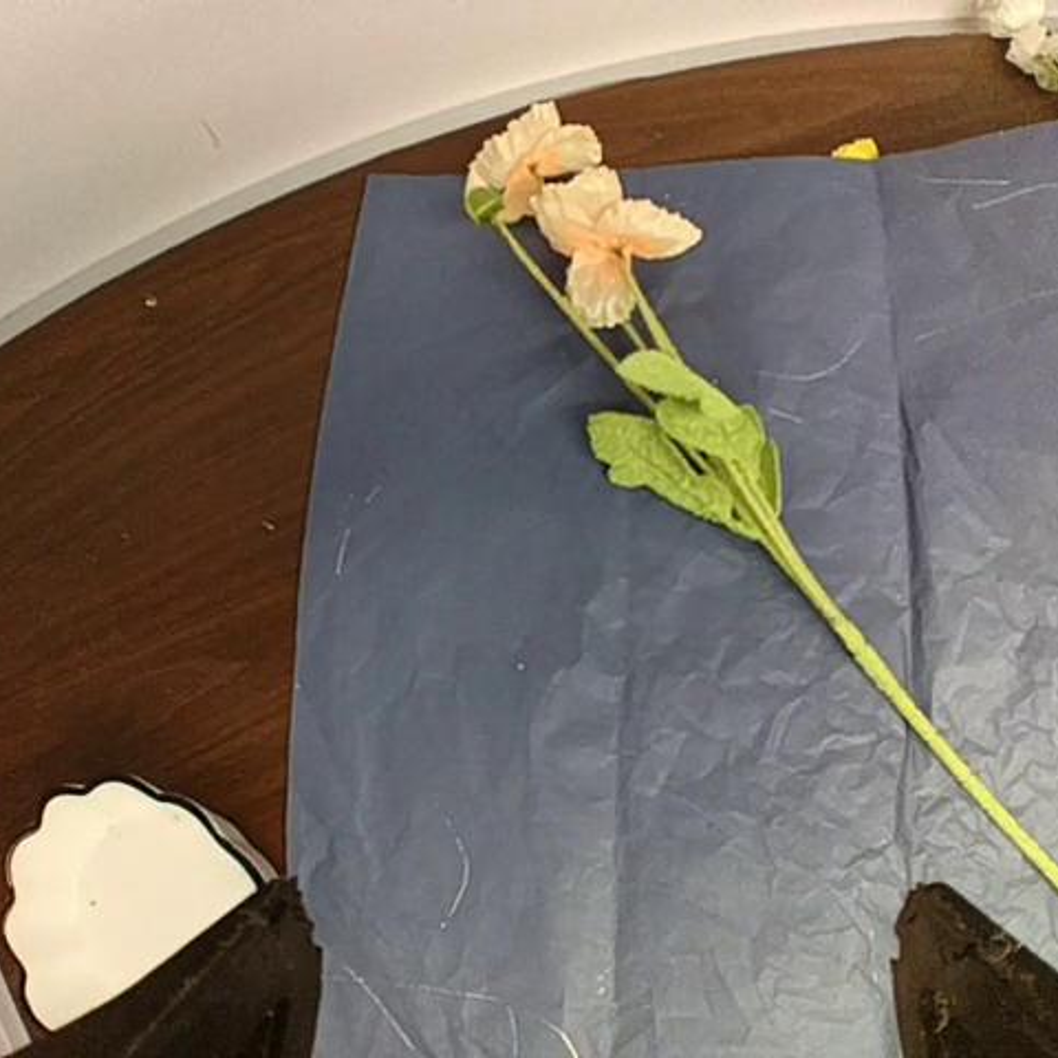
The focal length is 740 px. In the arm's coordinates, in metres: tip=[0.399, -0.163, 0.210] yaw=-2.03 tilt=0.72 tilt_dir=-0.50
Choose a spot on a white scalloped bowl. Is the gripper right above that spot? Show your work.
White scalloped bowl: at (126, 869)
Where the gripper would land: (587, 830)
Offset right in the picture ≈ -0.201 m
Offset up in the picture ≈ -0.035 m
Picture right, in the arm's axes = (cos(yaw), sin(yaw)) = (cos(-2.03), sin(-2.03)) = (-0.443, -0.896)
Picture up, in the arm's axes = (-sin(yaw), cos(yaw)) = (0.896, -0.443)
Move = offset right × picture right + offset up × picture up = -0.201 × (-0.443, -0.896) + (-0.035) × (0.896, -0.443) = (0.058, 0.196) m
Goal = tip + move = (0.399, -0.163) + (0.058, 0.196) = (0.457, 0.033) m
Length of the move = √(0.058² + 0.196²) = 0.204 m
Lined up (within 0.02 m)? 0.204 ≥ 0.02, so no
